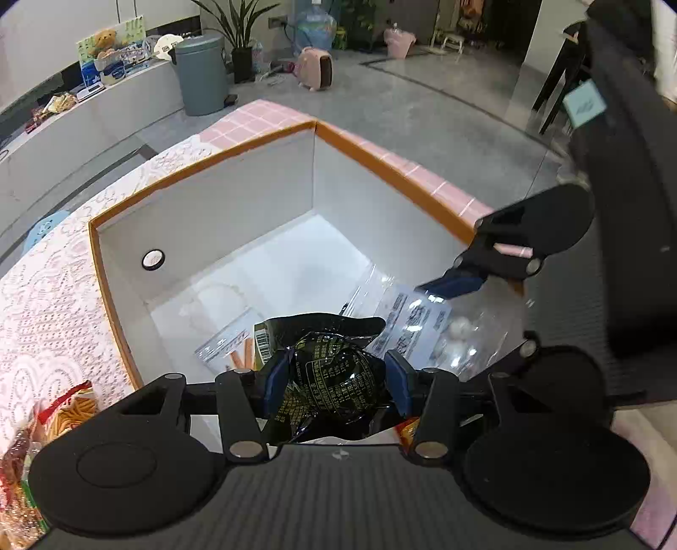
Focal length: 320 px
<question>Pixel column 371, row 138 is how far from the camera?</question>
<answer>1.23m</answer>
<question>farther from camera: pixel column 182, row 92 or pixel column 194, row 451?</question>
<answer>pixel column 182, row 92</answer>
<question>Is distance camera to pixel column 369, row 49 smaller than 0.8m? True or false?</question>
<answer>false</answer>
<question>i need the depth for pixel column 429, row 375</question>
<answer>0.11m</answer>
